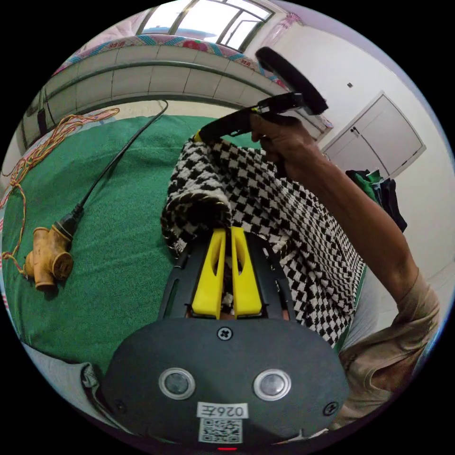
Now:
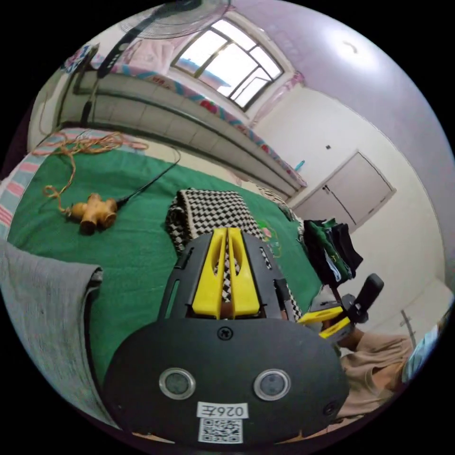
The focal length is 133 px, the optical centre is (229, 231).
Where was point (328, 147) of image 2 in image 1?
[349, 85]
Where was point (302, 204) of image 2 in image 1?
[330, 147]
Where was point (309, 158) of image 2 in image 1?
[332, 97]
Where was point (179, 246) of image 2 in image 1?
hidden
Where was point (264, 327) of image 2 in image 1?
on the gripper
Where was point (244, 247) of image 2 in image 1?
moved
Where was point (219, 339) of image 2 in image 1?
on the gripper
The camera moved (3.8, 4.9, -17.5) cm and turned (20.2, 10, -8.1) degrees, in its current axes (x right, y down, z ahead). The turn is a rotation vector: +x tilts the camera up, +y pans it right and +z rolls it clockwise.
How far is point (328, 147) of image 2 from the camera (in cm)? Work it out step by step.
Same point in image 1: (349, 85)
Lens distortion: too large to triangulate
Estimated depth ≈ 183.8 cm
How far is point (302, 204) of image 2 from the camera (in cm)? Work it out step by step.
Same point in image 1: (330, 147)
Lens distortion: too large to triangulate
Estimated depth ≈ 236.9 cm
